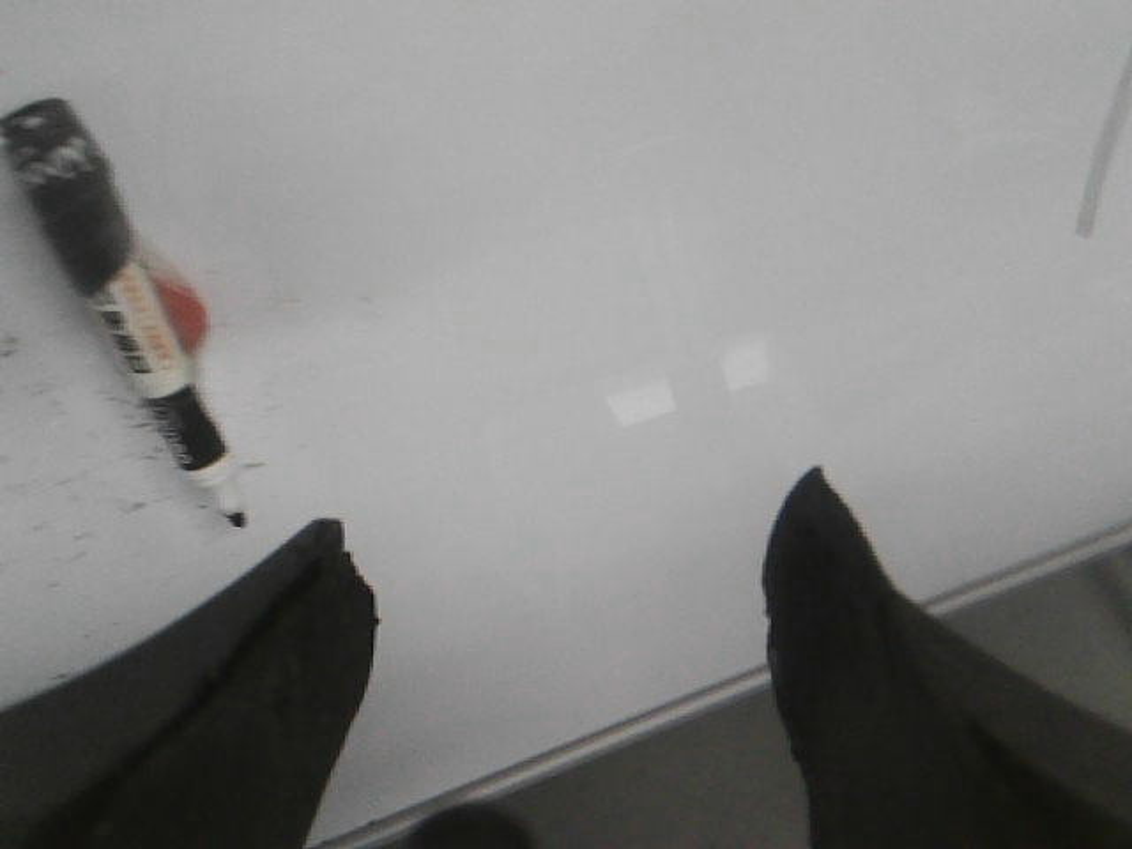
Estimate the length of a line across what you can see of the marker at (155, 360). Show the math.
Actual size ~ 13.6 cm
Endpoints: (30, 104), (236, 525)
Size in the image = sqrt((236 - 30)**2 + (525 - 104)**2) = 469 px
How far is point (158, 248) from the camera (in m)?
0.257
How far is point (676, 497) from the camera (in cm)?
36.7
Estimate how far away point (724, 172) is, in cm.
29.8
